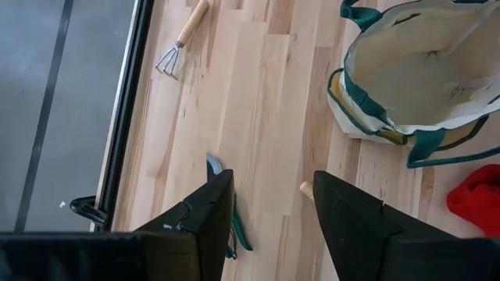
For alignment with the bag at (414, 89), the direction of travel is right.
According to the wrist camera, the bag sits relative to the claw's center line at 2 mm up.
The approach depth from the fingertips to the bag is about 284 mm.
